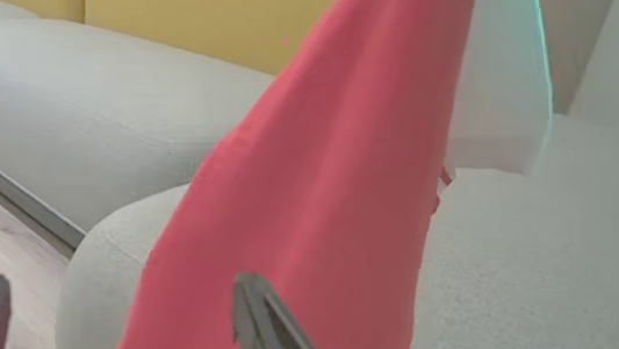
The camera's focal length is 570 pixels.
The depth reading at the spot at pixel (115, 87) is 40.3 inches.
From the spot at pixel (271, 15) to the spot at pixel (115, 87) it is 21.1 inches.
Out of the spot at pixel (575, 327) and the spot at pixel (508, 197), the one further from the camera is the spot at pixel (508, 197).
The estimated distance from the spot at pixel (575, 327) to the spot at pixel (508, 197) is 10.6 inches.
